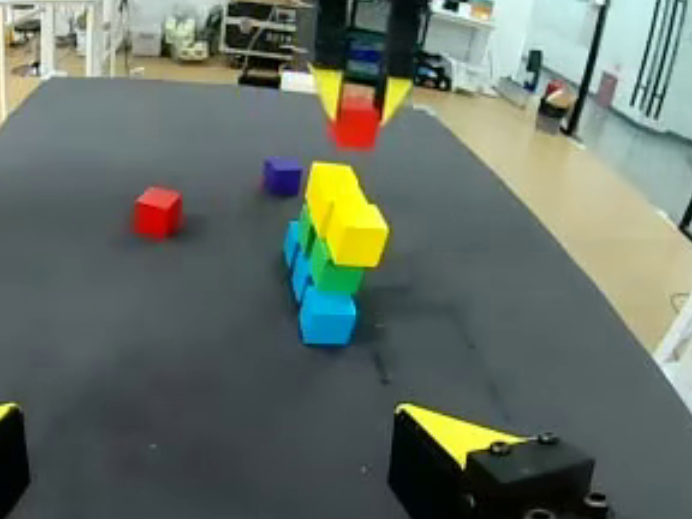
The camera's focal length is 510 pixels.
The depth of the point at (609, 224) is 277 centimetres.
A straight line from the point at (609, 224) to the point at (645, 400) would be 276 centimetres long.
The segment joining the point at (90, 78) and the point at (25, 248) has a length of 50 centimetres.
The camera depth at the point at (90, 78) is 72 centimetres.
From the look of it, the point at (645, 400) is 38 centimetres from the camera.
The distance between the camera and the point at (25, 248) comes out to 35 centimetres.
